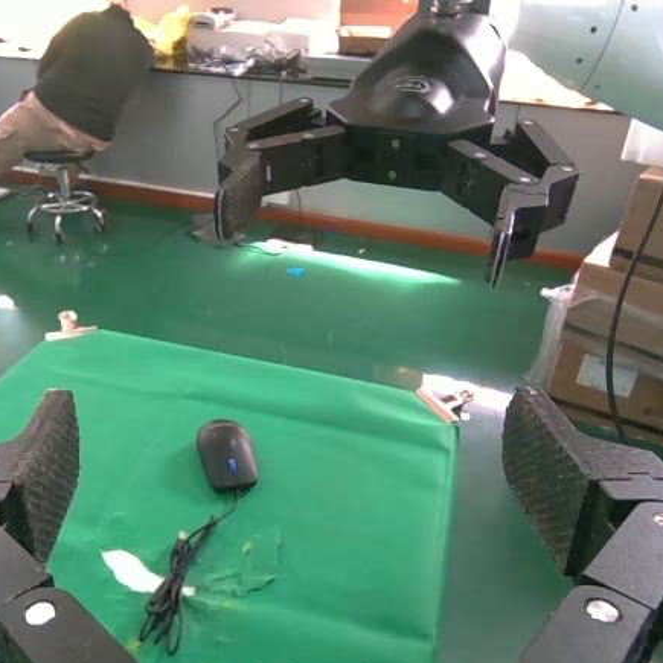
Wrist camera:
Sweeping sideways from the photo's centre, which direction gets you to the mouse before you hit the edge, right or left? Left.
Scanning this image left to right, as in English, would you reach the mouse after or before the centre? Before.
